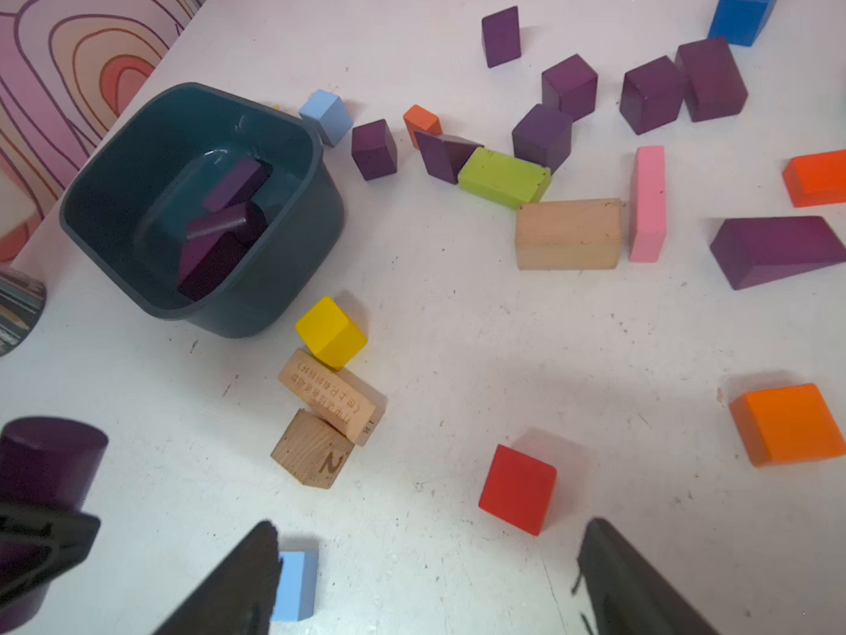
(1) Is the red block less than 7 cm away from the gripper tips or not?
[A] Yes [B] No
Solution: B
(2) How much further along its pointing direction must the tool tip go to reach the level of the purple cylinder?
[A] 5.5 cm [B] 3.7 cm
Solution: B
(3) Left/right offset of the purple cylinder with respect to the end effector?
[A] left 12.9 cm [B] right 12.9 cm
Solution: A
